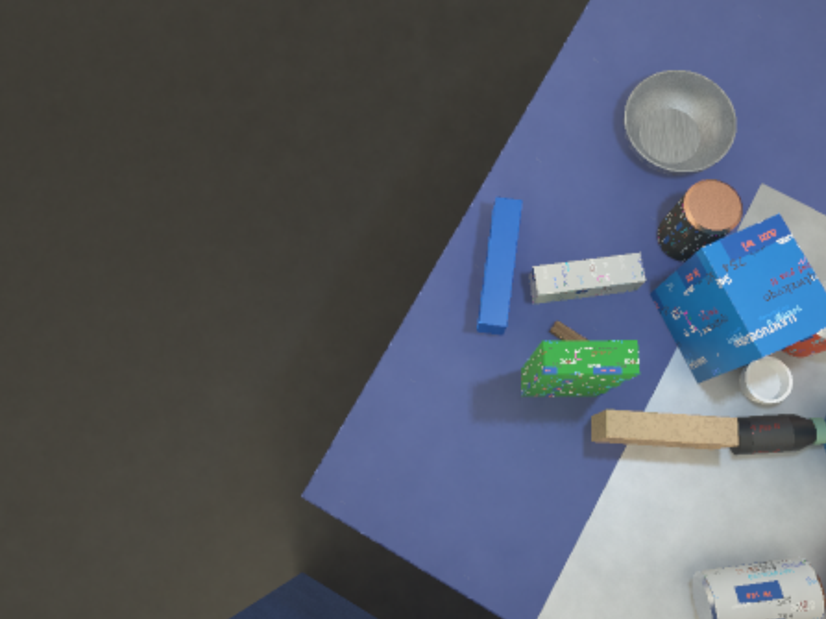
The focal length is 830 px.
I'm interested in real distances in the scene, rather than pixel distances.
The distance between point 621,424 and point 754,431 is 0.17 meters.
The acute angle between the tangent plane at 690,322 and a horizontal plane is 90 deg.
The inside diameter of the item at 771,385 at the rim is 0.05 meters.
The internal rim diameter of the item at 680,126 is 0.13 meters.
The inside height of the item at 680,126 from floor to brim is 0.05 meters.
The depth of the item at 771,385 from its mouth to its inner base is 0.02 meters.
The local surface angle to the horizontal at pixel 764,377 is 1 deg.
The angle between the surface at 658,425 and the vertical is 90 deg.
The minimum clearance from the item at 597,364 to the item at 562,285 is 0.08 meters.
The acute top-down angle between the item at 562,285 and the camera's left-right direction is 7 deg.
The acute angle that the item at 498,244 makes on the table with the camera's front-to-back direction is 13 deg.
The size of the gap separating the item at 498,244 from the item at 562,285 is 0.02 meters.
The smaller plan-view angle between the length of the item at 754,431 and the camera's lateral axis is 4 deg.
